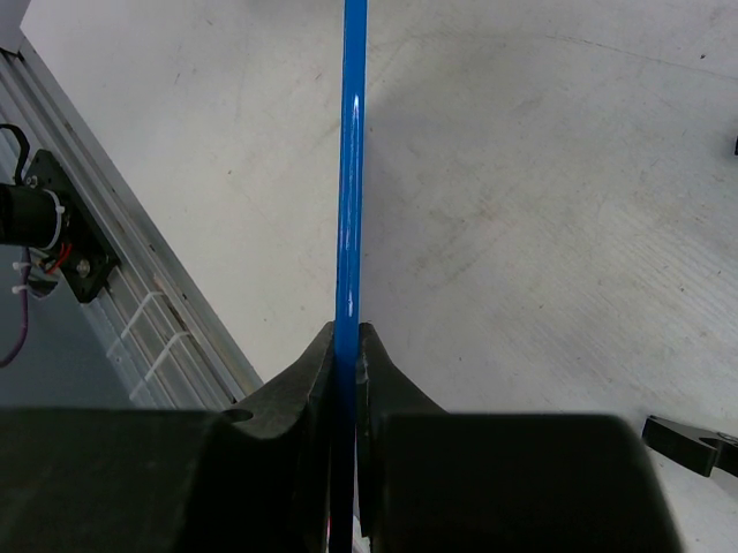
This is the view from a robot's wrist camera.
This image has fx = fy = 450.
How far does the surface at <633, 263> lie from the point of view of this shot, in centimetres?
Approximately 24.0 cm.
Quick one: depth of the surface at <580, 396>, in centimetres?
Approximately 25.0 cm.
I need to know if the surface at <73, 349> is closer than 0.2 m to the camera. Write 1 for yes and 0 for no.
0
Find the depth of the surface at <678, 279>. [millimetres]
Approximately 230 mm.
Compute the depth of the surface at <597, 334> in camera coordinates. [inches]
Approximately 9.7 in.
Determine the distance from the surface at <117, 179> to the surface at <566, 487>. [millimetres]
Approximately 527 mm.
